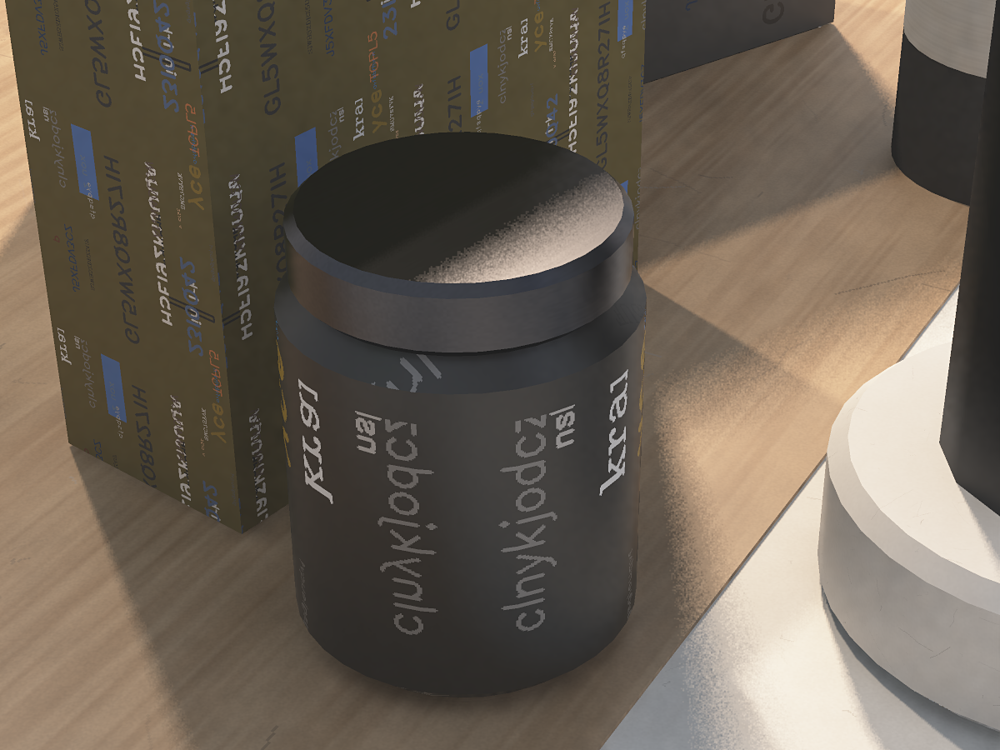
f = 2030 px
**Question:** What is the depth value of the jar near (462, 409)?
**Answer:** 0.365 m.

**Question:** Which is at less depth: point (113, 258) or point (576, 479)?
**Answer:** Point (576, 479).

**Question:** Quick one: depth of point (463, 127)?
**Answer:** 0.469 m.

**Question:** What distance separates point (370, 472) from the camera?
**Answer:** 0.377 m.

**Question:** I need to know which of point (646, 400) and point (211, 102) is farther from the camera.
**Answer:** Point (646, 400).

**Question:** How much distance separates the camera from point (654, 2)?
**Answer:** 0.650 m.

